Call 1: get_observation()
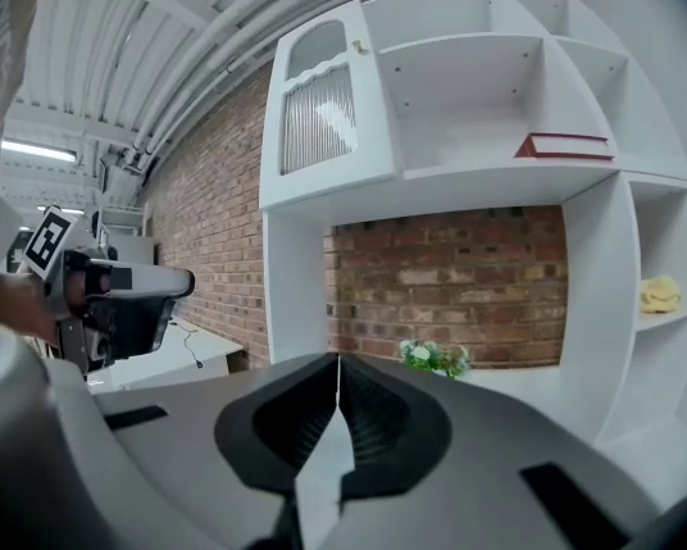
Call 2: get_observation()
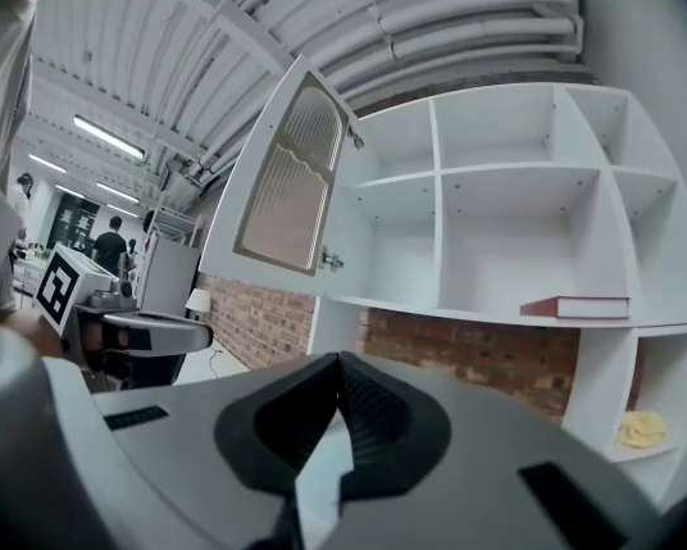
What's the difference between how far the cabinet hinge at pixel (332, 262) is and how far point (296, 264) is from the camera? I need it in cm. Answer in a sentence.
The additional distance from the camera to the cabinet hinge at pixel (332, 262), beyond point (296, 264), is 9.5 cm.
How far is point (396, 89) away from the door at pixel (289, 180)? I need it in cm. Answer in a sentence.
The distance separating point (396, 89) and the door at pixel (289, 180) is roughly 117.2 cm.
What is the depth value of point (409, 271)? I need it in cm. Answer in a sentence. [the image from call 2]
Along the camera's viewing axis, point (409, 271) is 62.7 cm out.
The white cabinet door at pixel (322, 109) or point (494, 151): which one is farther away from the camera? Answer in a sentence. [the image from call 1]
Of the white cabinet door at pixel (322, 109) and point (494, 151), the one with the larger depth is point (494, 151).
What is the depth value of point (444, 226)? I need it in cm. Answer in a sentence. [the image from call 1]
The range from the camera to point (444, 226) is 51.3 cm.
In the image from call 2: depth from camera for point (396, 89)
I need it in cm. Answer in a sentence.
Point (396, 89) sits 88.8 cm from the camera.
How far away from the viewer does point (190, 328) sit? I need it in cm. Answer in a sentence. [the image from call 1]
Point (190, 328) sits 108.9 cm from the camera.
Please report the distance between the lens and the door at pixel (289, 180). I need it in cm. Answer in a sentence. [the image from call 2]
The estimated depth of the door at pixel (289, 180) from the camera is 38.8 cm.
